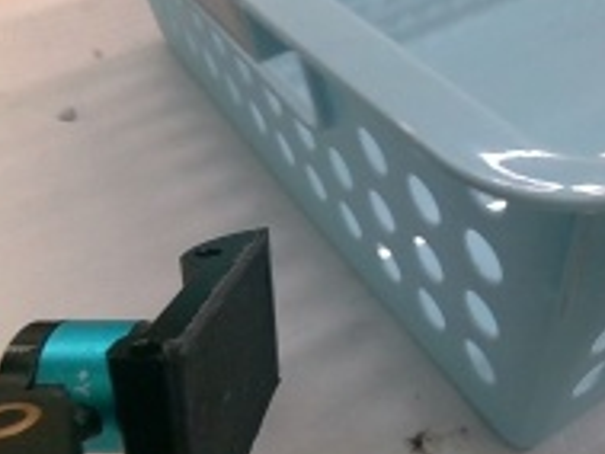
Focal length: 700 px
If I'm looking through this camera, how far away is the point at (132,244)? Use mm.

The camera is 191 millimeters from the point at (132,244).

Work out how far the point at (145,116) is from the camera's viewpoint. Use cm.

I'd estimate 22.9 centimeters.

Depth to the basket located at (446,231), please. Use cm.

11.0 centimeters, roughly.

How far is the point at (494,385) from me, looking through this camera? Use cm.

12.5 centimeters, roughly.

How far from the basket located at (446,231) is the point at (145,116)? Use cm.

It's about 14.2 centimeters.

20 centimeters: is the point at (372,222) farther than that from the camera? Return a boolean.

False

